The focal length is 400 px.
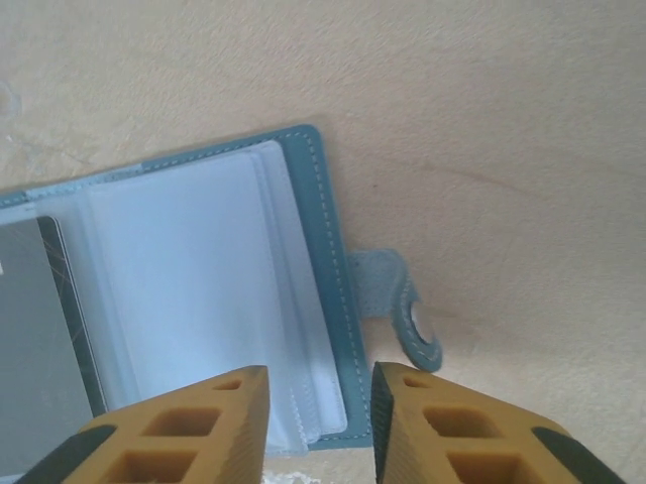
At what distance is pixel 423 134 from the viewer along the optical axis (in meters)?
0.122

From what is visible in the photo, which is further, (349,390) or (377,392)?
(349,390)

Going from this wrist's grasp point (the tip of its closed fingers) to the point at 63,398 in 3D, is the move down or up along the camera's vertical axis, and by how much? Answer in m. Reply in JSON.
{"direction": "down", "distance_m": 0.022}

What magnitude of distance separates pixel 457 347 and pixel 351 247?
4.7 cm

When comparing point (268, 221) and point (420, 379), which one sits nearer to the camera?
point (420, 379)

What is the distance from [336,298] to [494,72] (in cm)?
8.4

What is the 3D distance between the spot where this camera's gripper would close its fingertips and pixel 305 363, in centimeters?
3.4

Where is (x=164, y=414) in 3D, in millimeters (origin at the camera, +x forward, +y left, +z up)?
(70, 28, -31)

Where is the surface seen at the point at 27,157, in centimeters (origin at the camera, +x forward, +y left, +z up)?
(13.6, 10.1, 2.8)

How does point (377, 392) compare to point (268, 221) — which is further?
point (268, 221)

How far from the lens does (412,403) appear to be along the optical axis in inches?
2.81

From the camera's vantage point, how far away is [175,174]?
0.408 feet

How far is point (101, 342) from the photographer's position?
13.3 cm

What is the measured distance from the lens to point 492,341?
0.127 m

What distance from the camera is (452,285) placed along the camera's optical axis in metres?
0.126

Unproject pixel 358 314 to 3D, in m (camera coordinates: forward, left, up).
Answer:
(0.126, -0.012, -0.024)

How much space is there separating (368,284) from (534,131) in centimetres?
6.8

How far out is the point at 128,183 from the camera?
12.6 centimetres

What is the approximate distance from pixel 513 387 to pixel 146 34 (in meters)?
0.165

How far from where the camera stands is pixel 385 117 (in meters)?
0.123

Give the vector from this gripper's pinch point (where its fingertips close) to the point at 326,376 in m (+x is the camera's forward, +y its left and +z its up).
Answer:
(0.033, -0.001, -0.010)

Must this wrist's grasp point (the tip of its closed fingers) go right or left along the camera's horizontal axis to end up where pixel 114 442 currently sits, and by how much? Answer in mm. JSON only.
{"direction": "left", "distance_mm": 32}

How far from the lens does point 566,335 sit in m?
0.124

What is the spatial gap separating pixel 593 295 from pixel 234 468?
11.6cm

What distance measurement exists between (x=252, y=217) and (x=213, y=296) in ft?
0.094
